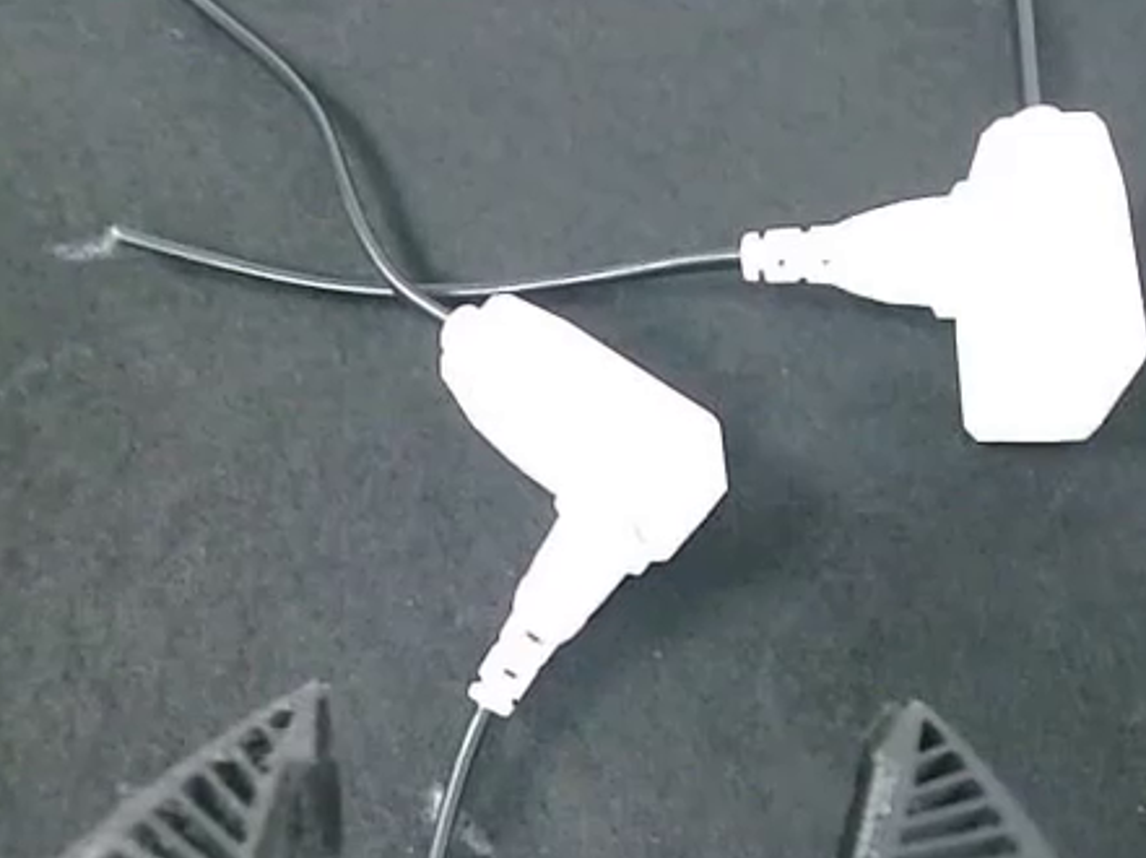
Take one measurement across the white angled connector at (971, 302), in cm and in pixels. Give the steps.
Real size ≈ 4.5 cm
Opposite edges: (924, 198), (1035, 441)
Size in the image = √((1035 - 924)² + (441 - 198)²) = 267 px
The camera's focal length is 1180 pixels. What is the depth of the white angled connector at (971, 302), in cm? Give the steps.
Depth = focal length · real size / size in the image = 1180 · 4.5 / 267 = 19.9 cm
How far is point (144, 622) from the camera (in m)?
0.232
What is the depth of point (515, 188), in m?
0.243
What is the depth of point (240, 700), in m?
0.223
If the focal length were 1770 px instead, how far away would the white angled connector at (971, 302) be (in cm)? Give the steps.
Depth = focal length · real size / size in the image = 1770 · 4.5 / 267 = 29.8 cm
